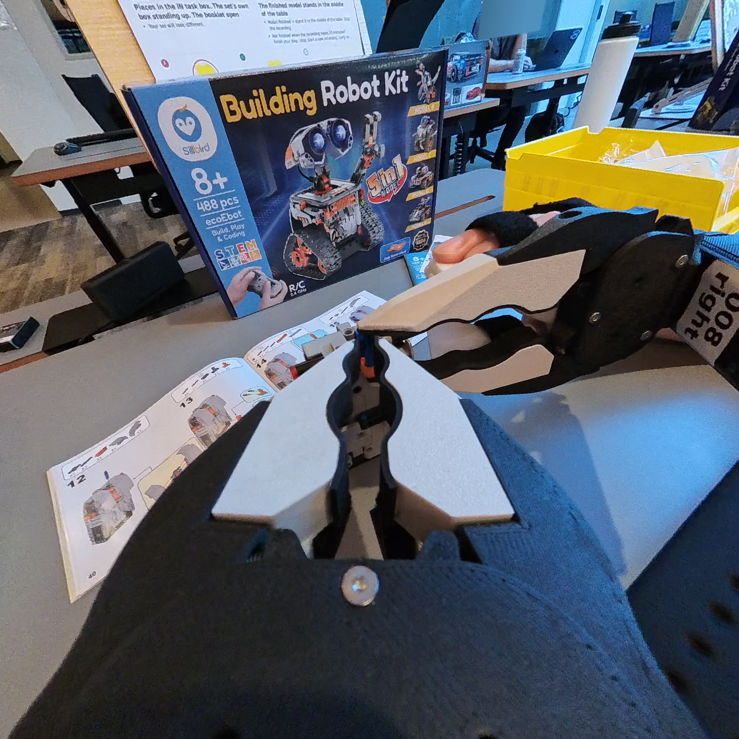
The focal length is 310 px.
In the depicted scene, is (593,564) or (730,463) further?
(730,463)

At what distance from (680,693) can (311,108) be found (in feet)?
1.55

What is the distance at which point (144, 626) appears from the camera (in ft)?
0.15

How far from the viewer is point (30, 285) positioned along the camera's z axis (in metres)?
2.24

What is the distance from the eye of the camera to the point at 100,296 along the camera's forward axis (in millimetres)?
392

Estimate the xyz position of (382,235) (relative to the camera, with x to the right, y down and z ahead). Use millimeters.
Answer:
(18, -188, 435)

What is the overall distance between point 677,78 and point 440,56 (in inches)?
201.69

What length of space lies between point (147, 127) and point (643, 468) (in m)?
0.47

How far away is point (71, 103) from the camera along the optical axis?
2922 millimetres

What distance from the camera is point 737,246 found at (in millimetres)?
142

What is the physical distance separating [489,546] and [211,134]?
0.37 m

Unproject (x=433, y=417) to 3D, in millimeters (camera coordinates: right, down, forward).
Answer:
(18, 14, 89)

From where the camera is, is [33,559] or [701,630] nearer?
[701,630]

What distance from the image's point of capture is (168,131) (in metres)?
0.26

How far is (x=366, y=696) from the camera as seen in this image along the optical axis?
40mm

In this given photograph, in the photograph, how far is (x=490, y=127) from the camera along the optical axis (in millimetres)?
2600

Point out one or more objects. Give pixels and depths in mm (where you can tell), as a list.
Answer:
- grey table (639,440): 238 mm
- blue kit box (296,180): 337 mm
- open instruction booklet (160,440): 269 mm
- yellow bin (599,184): 410 mm
- blue pin (363,347)

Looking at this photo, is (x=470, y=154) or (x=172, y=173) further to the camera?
(x=470, y=154)
